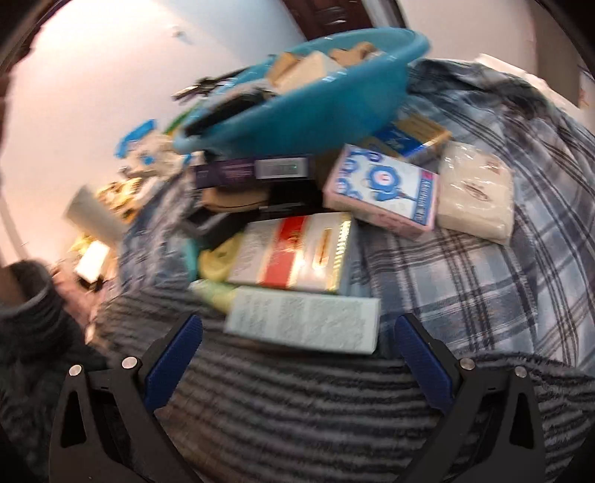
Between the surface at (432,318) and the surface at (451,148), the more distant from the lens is the surface at (451,148).
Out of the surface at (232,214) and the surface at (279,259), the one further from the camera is the surface at (232,214).
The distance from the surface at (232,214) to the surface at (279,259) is 8.5 cm.
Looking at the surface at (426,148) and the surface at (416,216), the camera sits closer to the surface at (416,216).
